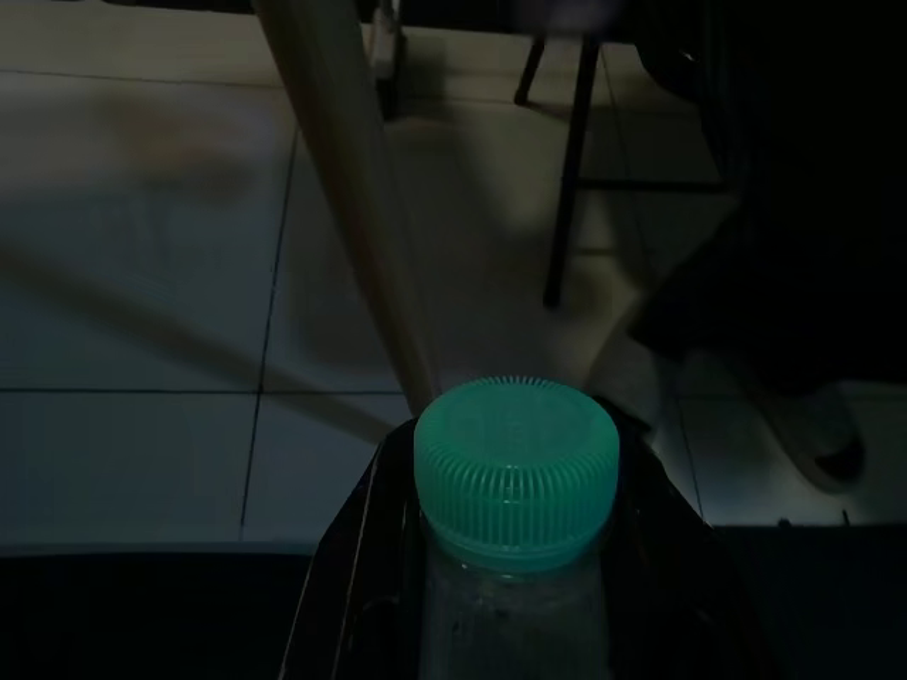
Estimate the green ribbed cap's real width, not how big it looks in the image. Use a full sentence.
To grasp the green ribbed cap, the gripper must open about 25 millimetres.
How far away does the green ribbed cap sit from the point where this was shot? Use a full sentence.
The distance from the camera to the green ribbed cap comes out to 64 millimetres.
